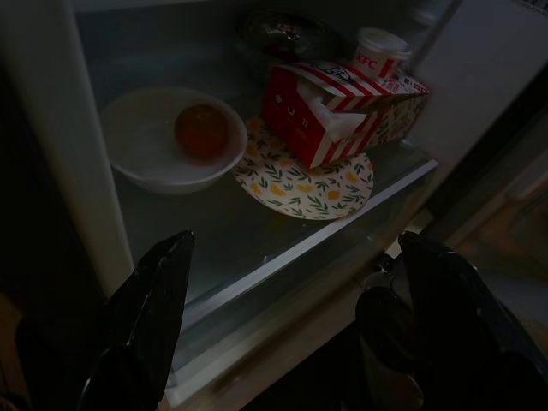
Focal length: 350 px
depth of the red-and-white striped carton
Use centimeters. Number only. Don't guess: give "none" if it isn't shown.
29.8
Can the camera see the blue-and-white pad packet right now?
no
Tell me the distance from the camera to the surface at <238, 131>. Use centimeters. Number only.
30.9
